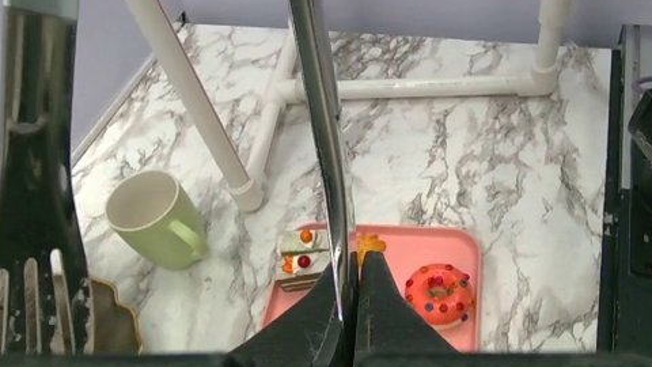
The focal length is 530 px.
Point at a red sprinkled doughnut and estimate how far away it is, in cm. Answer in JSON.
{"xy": [443, 292], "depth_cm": 52.9}
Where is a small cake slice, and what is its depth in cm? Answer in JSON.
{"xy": [303, 248], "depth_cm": 56.4}
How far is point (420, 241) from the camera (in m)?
0.595
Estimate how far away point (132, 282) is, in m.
0.619
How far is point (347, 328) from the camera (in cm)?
9.6
